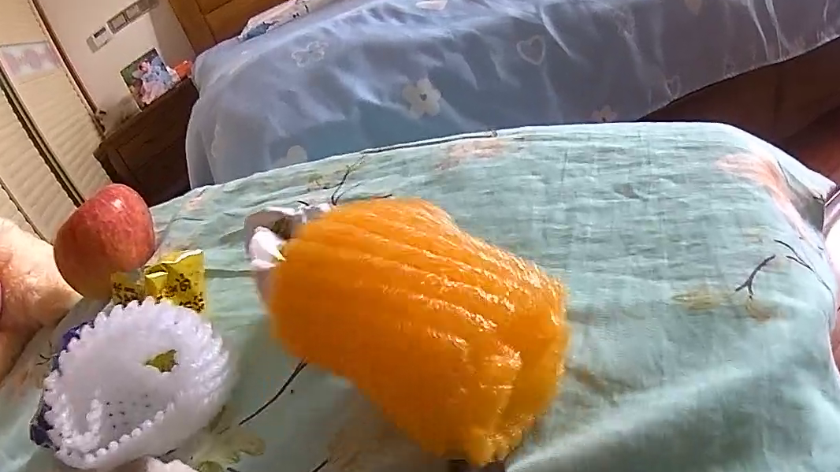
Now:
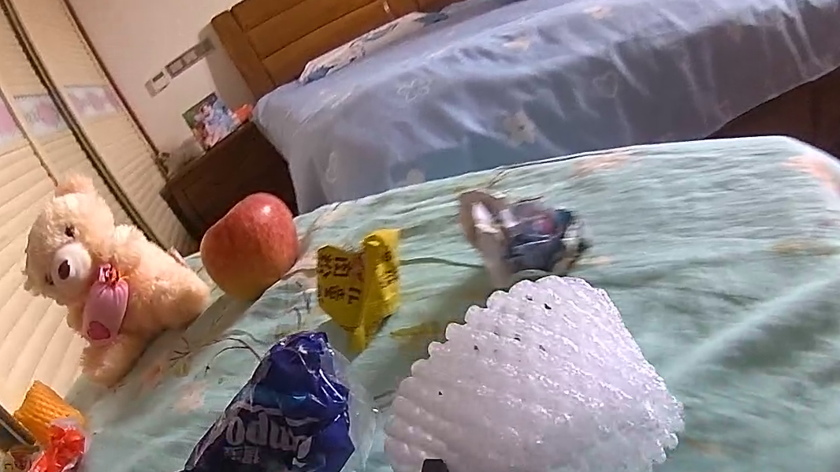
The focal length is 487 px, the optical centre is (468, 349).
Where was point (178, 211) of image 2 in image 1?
[111, 171]
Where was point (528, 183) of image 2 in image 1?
[385, 174]
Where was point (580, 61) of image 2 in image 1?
[502, 23]
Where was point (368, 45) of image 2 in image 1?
[312, 1]
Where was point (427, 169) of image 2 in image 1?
[309, 146]
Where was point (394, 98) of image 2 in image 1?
[285, 64]
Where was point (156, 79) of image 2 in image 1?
[98, 34]
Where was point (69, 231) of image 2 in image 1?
out of view
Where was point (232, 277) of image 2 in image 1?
[81, 279]
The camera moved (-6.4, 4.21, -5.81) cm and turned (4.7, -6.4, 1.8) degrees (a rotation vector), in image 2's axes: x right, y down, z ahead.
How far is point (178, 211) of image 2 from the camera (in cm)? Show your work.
Match in image 1: (111, 171)
Lens distortion: too large to triangulate
Depth by eye ≈ 188.0 cm
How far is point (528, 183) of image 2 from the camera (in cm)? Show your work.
Match in image 1: (385, 174)
Lens distortion: too large to triangulate
Depth by eye ≈ 33.6 cm
